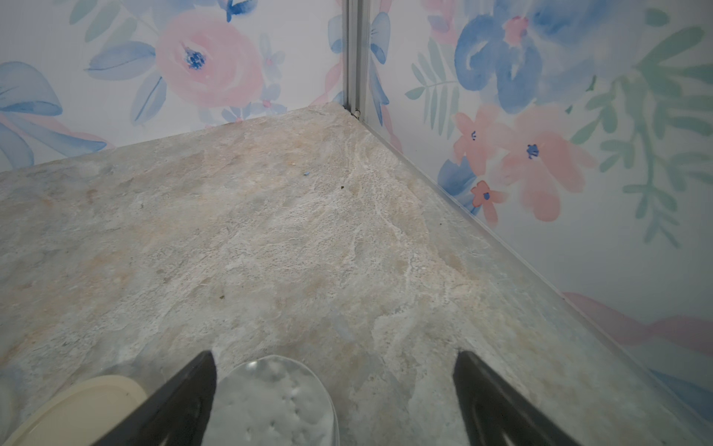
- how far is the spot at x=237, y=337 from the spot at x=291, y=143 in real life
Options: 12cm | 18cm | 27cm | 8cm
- 27cm
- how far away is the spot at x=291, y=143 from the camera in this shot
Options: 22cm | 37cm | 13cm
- 37cm
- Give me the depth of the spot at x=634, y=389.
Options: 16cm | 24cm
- 16cm
